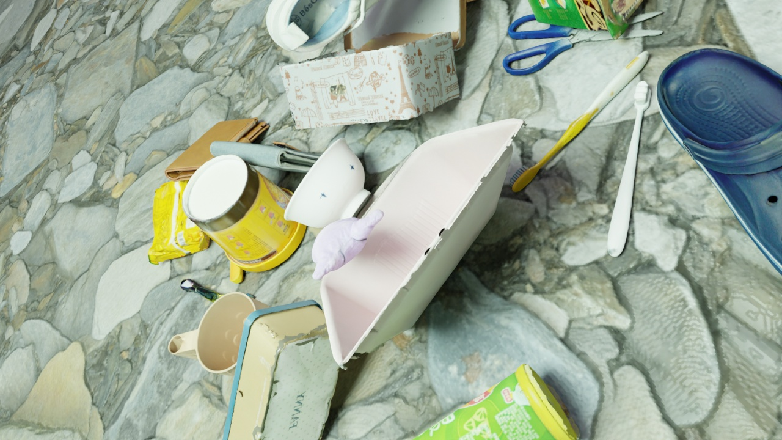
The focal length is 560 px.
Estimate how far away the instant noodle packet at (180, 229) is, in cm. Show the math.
Edge pixels: (178, 181), (178, 258)
Real span ≈ 11.3 cm
Apparent span = 258 − 181 = 77 px
Depth = focal length × real span / apparent span = 560 × 11.3 / 77 = 82.2 cm
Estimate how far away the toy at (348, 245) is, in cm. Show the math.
Edge pixels: (312, 260), (383, 213)
Real span ≈ 8.1 cm
Apparent span = √((383 − 312)² + (260 − 213)²) = 85 px
Depth = focal length × real span / apparent span = 560 × 8.1 / 85 = 53.4 cm
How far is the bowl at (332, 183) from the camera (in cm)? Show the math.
Edge pixels: (343, 138), (288, 220)
Real span ≈ 11.6 cm
Apparent span = √((343 − 288)² + (220 − 138)²) = 99 px
Depth = focal length × real span / apparent span = 560 × 11.6 / 99 = 65.6 cm
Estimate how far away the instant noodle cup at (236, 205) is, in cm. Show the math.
Edge pixels: (200, 167), (289, 257)
Real span ≈ 15.6 cm
Apparent span = √((289 − 200)² + (257 − 167)²) = 127 px
Depth = focal length × real span / apparent span = 560 × 15.6 / 127 = 68.8 cm
